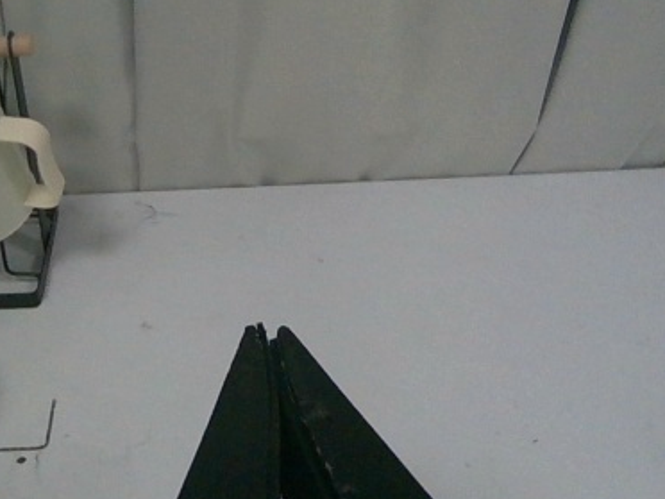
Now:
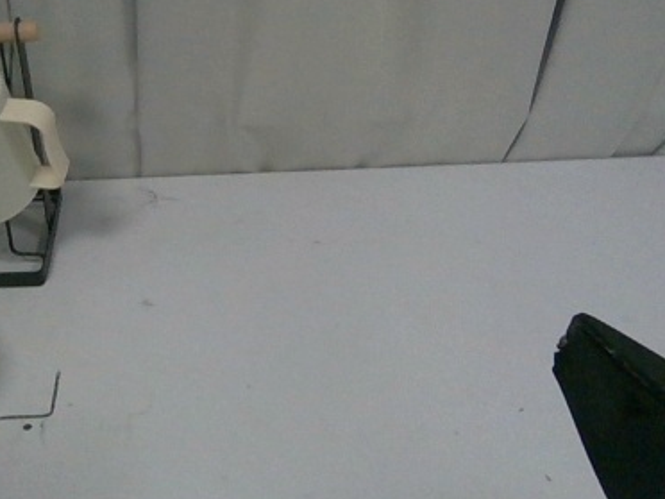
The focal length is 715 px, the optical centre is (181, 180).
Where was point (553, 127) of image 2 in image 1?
[562, 139]
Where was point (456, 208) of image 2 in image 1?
[464, 223]
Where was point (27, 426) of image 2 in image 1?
[21, 459]
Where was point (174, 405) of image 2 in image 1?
[174, 435]
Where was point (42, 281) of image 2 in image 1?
[37, 302]
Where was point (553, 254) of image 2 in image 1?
[564, 272]
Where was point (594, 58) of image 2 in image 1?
[605, 68]
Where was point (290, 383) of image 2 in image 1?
hidden
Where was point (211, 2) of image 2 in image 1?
[211, 13]
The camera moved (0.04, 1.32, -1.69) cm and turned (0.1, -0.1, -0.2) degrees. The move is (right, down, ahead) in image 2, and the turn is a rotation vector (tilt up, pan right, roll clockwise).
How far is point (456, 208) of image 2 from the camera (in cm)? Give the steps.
Match in image 1: (464, 223)
Lens distortion: small
With the camera's turn undone = (464, 223) rotated by (-0.1, 0.1, 0.2) degrees = (465, 225)
Parallax in y = 225 - 208 = 17 px
Pixels from centre = 225 - 180 = 45 px
Depth = (focal length · move down - pixels from centre · move ahead) / parallax = (715 · 1.32 - 45 · (-1.69)) / 17 = (943.8 - (-76.05)) / 17 = 1019.85 / 17 = 60.0 cm
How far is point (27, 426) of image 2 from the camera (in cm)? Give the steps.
Match in image 1: (21, 459)
Lens distortion: small
With the camera's turn undone = (21, 459) rotated by (-0.1, 0.1, 0.2) degrees = (21, 460)
Parallax in y = 460 - 426 = 34 px
Pixels from centre = 460 - 180 = 280 px
Depth = (focal length · move down - pixels from centre · move ahead) / parallax = (715 · 1.32 - 280 · (-1.69)) / 34 = (943.8 - (-473.2)) / 34 = 1417 / 34 = 41.7 cm
